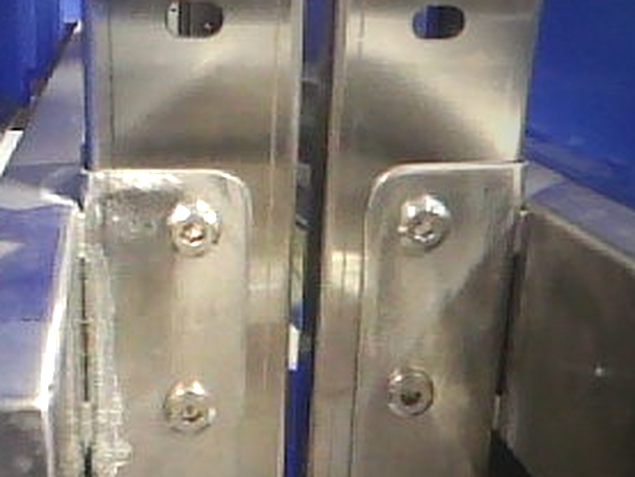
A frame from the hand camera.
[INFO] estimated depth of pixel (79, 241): 25.6cm.
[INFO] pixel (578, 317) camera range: 27.1cm.
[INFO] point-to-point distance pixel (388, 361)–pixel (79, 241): 9.6cm.
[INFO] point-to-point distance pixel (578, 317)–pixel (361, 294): 5.6cm.
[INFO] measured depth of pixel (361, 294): 29.9cm.
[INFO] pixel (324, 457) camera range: 31.6cm.
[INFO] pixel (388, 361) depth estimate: 30.9cm.
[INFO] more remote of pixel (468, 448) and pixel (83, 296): Pixel (468, 448).
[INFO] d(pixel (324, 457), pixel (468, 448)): 4.1cm.
